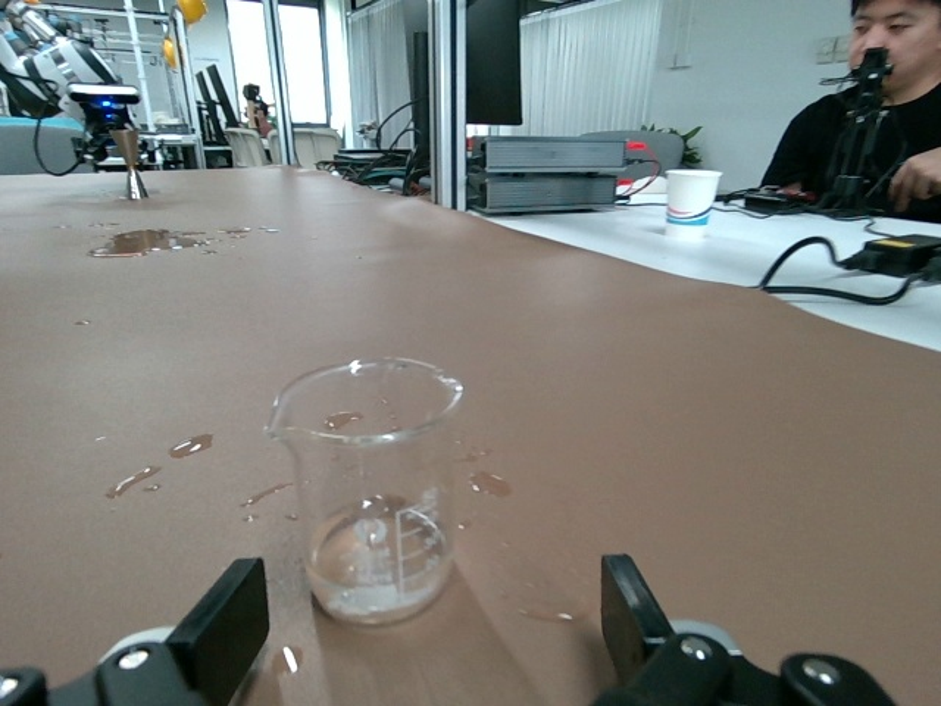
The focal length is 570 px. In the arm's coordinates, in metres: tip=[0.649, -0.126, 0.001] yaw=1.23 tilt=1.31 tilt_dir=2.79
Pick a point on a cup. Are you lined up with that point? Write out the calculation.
Cup: pixel (368, 489)
Where the gripper would land if lowered straight down: (436, 562)
Offset right in the image ≈ -0.017 m
Offset up in the image ≈ -0.002 m
Image right, in the arm's axes = (cos(yaw), sin(yaw)) = (cos(1.23), sin(1.23)) = (0.334, 0.942)
Image up, in the arm's axes = (-sin(yaw), cos(yaw)) = (-0.942, 0.334)
Move = offset right · image right + offset up · image up = -0.017 · (0.334, 0.942) + (-0.002) · (-0.942, 0.334) = (-0.004, -0.017) m
New position = tip + move = (0.649, -0.126) + (-0.004, -0.017) = (0.645, -0.143) m
Distance to move = √((-0.004)² + (-0.017)²) = 0.017 m
Lined up (within 0.02 m)? 0.017 < 0.02, so yes
